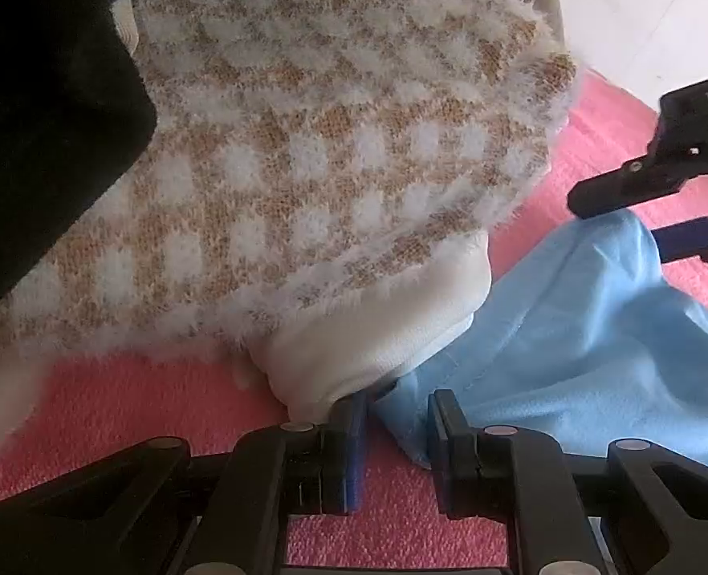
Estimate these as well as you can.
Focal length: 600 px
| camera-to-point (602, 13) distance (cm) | 112.7 |
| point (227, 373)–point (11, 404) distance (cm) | 6.2 |
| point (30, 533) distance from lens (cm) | 6.7 |
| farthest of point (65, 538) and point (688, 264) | point (688, 264) |
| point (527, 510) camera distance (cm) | 7.7 |
